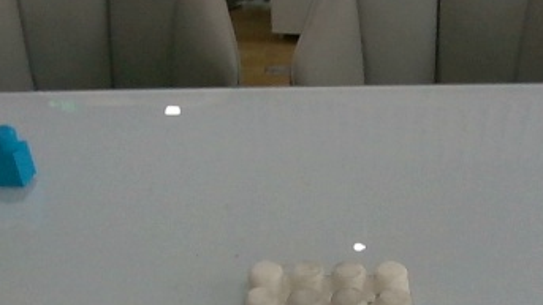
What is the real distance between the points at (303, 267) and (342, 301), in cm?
4.8
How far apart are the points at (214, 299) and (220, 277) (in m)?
0.023
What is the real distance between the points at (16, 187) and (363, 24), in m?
0.588
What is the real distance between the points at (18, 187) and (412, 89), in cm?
68.4
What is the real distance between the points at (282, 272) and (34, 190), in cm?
31.4
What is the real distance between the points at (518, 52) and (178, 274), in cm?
70.4
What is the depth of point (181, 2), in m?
0.981
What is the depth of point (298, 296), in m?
0.456
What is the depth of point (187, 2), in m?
0.974
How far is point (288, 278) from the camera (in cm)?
47.8
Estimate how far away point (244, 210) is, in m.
0.618
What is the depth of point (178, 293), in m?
0.501
